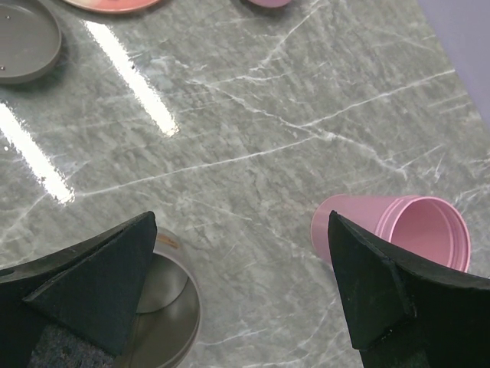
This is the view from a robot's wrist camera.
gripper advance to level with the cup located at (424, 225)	110 mm
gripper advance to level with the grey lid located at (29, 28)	267 mm
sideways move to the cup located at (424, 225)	right 213 mm
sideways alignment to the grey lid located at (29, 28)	left 248 mm
